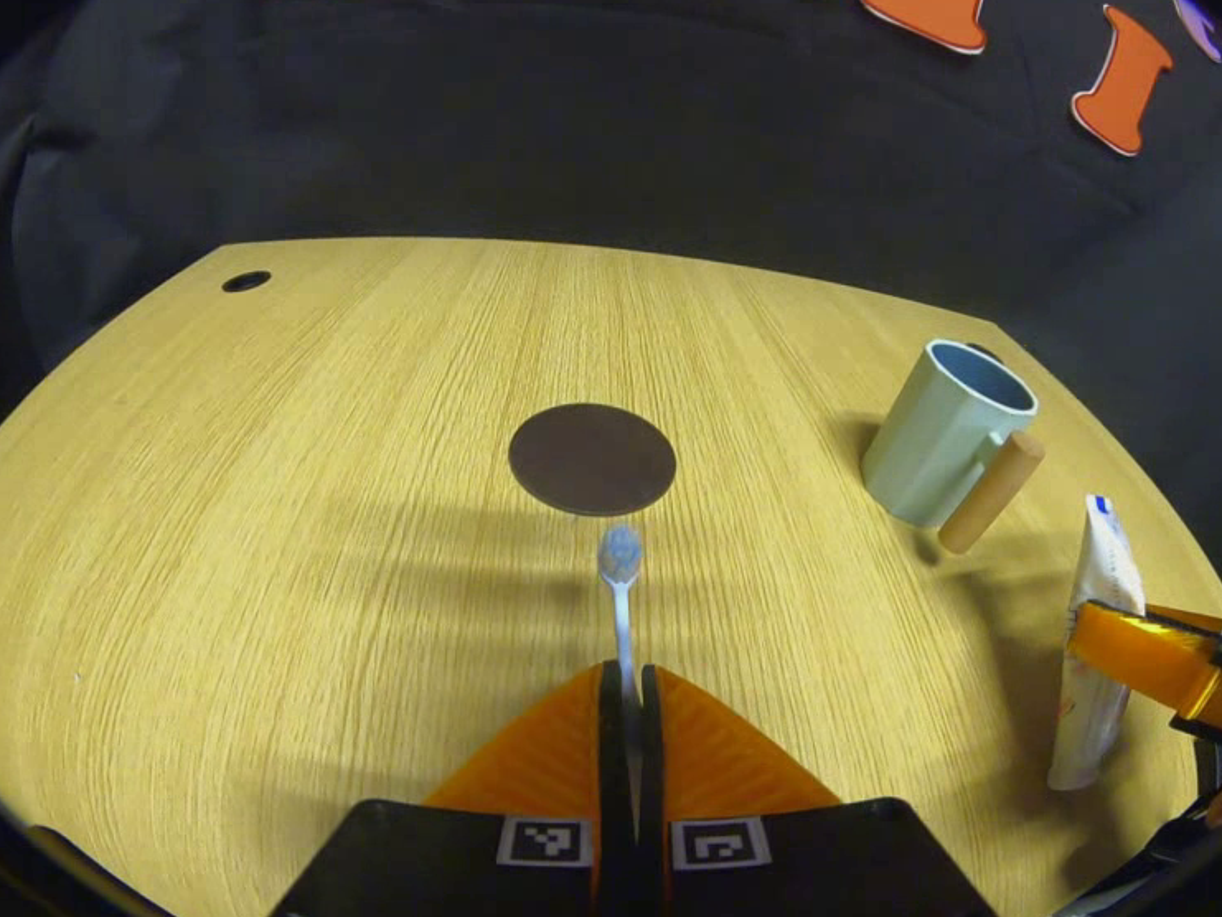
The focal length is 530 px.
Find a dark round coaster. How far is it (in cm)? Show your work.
Pixel: (596, 465)
Edges: (510, 459), (675, 459)
Apparent size = 675 - 510 = 165 px
Real size: about 9.0 cm
Depth = focal length * real size / apparent size = 530 * 9.0 / 165 = 28.9 cm
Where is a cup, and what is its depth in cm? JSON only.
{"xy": [968, 403], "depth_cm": 21.9}
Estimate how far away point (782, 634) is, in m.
0.21
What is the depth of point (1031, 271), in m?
0.52
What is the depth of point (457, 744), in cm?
15.2
